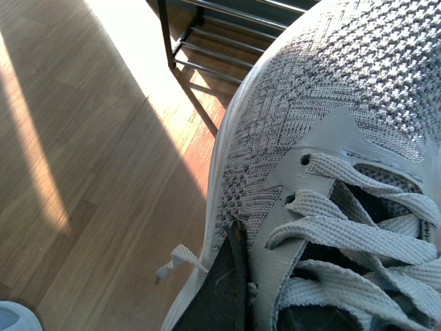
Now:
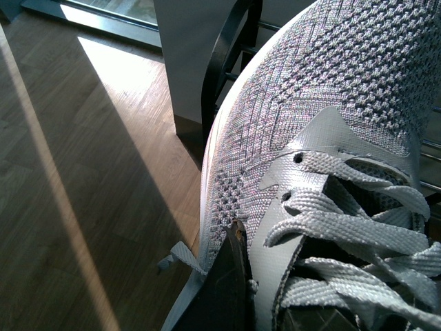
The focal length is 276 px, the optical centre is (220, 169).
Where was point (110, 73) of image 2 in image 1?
hidden
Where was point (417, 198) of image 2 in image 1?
moved
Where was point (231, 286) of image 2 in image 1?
on the gripper
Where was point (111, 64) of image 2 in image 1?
hidden
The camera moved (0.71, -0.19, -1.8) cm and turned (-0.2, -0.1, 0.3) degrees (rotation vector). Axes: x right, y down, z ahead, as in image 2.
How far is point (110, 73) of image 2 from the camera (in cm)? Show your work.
In image 1: hidden, so can't triangulate
Depth by eye: about 91.1 cm
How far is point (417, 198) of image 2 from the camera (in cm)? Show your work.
In image 1: it moved, so can't triangulate
Depth by eye: about 8.5 cm
